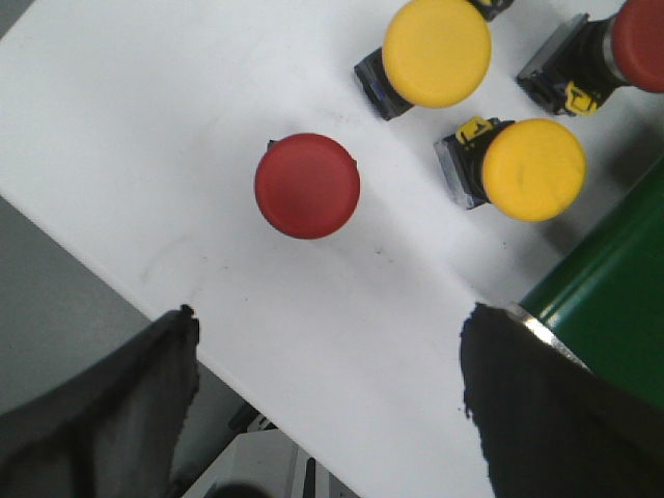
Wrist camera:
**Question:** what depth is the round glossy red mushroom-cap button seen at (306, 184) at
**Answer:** 18.3 centimetres

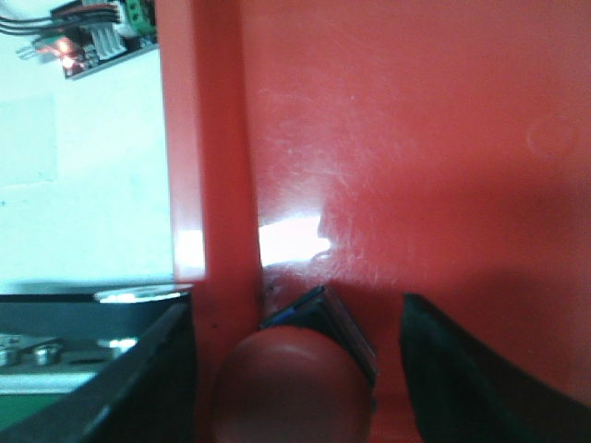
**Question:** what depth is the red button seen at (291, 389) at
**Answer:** 10.5 centimetres

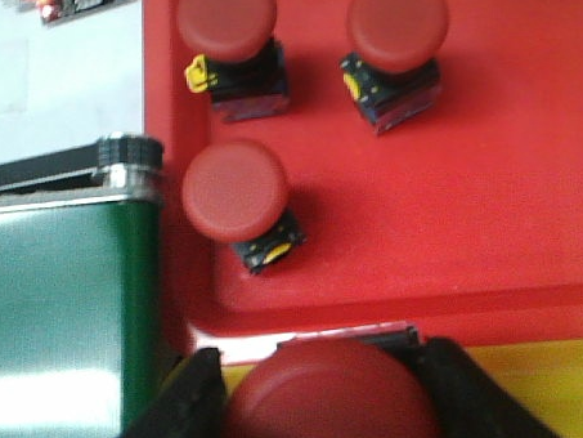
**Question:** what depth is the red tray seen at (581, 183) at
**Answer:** 29.2 centimetres

